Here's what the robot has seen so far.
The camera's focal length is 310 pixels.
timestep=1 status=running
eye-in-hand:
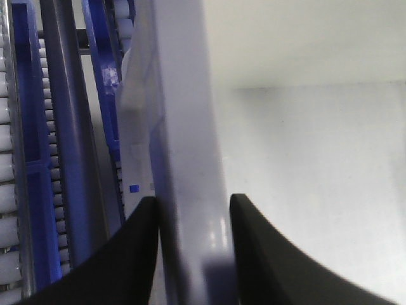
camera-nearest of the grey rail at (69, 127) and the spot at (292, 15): the spot at (292, 15)
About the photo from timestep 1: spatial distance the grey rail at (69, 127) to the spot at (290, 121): 9.1 inches
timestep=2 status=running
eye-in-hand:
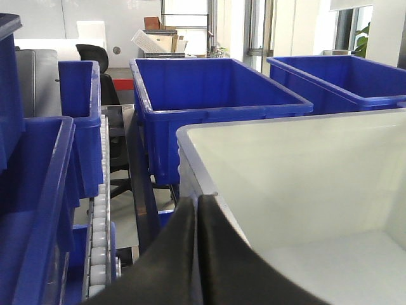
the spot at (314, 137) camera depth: 17.8 inches
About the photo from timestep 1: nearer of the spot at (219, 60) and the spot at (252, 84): the spot at (219, 60)
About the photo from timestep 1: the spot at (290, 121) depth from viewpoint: 13.1 inches
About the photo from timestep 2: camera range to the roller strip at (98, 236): 20.9 inches
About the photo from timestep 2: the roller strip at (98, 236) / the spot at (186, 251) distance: 19.5 inches
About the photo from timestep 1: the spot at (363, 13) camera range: 8.1 inches
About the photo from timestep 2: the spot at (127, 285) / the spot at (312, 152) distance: 17.1 inches
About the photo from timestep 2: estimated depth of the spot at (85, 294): 17.6 inches
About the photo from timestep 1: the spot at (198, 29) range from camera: 4.2 inches
